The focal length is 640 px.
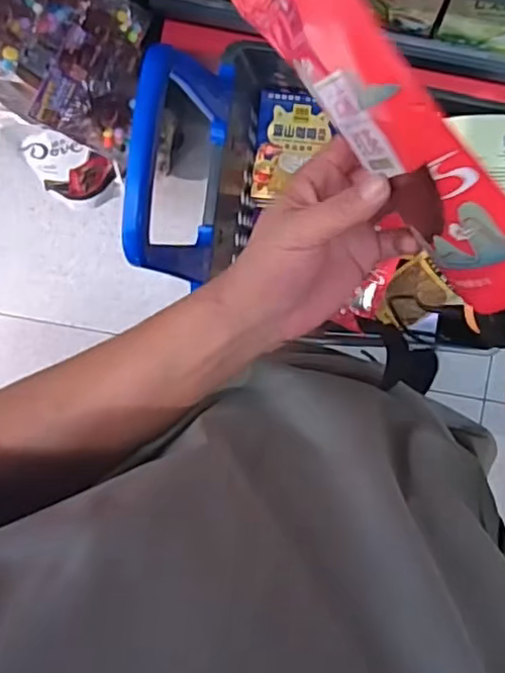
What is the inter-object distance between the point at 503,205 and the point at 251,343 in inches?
7.12

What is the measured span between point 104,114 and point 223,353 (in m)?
0.563

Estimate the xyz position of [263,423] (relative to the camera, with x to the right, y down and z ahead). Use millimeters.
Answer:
(8, 51, 400)

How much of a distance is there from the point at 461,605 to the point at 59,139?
0.886m

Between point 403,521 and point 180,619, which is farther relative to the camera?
point 403,521

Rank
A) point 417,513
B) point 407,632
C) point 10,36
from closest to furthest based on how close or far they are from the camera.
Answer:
point 407,632 < point 417,513 < point 10,36

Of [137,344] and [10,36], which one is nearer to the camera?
[137,344]

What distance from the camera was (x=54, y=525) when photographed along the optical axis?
0.963 ft

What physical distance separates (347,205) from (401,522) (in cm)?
16.7

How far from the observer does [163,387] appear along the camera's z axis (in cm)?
40.5

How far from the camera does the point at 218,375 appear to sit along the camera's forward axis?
42.1 centimetres

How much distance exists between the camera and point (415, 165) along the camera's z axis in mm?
292

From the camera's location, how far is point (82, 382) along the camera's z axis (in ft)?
1.312

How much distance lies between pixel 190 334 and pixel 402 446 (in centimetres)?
14.7

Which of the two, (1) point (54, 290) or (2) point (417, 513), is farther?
(1) point (54, 290)

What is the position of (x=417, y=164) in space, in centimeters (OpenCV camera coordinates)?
(7.8, -8.1, 29.0)

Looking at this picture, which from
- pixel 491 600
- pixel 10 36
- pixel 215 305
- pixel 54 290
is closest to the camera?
pixel 491 600

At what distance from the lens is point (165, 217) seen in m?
1.445

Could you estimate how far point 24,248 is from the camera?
1475mm

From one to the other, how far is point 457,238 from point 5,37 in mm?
521

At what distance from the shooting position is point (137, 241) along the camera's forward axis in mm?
627

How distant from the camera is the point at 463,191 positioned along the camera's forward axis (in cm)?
28.3

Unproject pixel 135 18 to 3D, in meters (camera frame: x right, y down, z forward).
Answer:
(-0.159, -0.432, 0.846)
